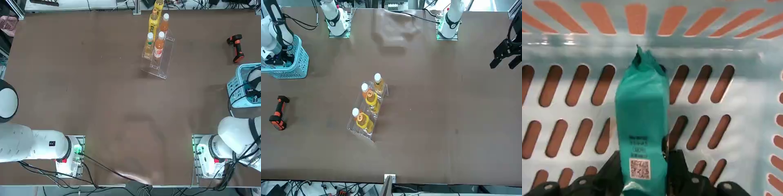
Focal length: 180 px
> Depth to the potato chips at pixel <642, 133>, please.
10.3 cm
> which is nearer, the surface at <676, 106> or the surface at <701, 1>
The surface at <701, 1>
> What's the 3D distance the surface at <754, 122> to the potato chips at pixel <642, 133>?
12.7 cm
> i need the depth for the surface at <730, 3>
7.7 cm
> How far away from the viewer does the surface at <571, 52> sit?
14.8 cm
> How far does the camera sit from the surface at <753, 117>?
16.9 cm
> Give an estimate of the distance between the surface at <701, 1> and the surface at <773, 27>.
6.6 cm
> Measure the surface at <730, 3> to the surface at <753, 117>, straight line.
12.9 cm
